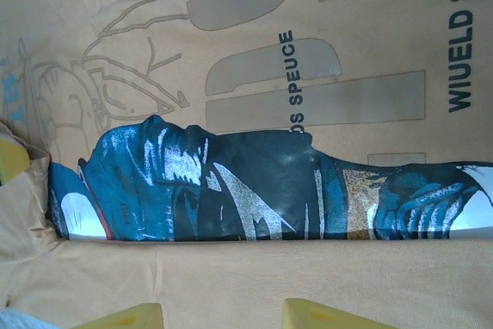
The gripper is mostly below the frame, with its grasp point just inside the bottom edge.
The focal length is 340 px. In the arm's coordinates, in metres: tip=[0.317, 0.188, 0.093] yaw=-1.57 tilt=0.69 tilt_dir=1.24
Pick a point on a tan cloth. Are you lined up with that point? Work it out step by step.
Tan cloth: pixel (103, 55)
Where the gripper would land if lowered straight down: (325, 233)
Error right in the image ≈ -0.147 m
Error up in the image ≈ 0.091 m
Image right, in the arm's axes = (cos(yaw), sin(yaw)) = (cos(-1.57), sin(-1.57)) = (0.001, -1.000)
Image up, in the arm's axes = (-sin(yaw), cos(yaw)) = (1.000, 0.001)
Move = error right · image right + error up · image up = -0.147 · (0.001, -1.000) + 0.091 · (1.000, 0.001) = (0.091, 0.147) m
Goal = tip + move = (0.317, 0.188) + (0.091, 0.147) = (0.408, 0.335) m
Distance to move = √(0.091² + 0.147²) = 0.173 m
Lined up (within 0.02 m)? 0.173 ≥ 0.02, so no
